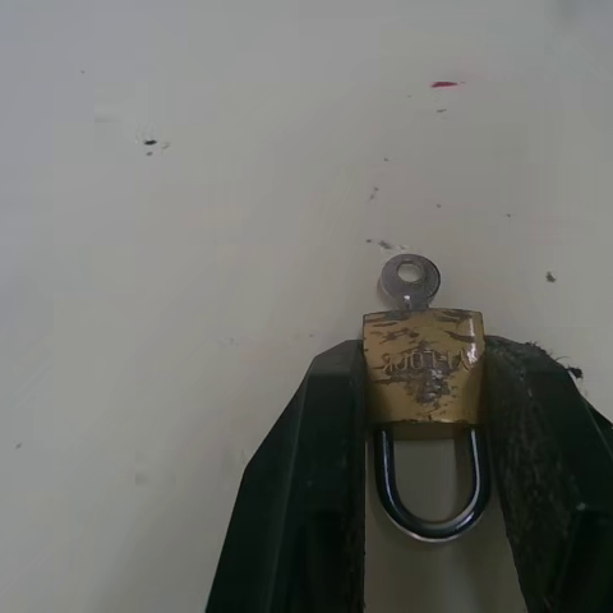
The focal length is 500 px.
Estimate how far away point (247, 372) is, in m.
0.105
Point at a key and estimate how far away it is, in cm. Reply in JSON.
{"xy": [409, 279], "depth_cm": 11.2}
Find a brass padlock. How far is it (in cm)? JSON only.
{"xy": [423, 363], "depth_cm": 9.2}
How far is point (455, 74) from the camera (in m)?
0.141
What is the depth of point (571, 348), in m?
0.106
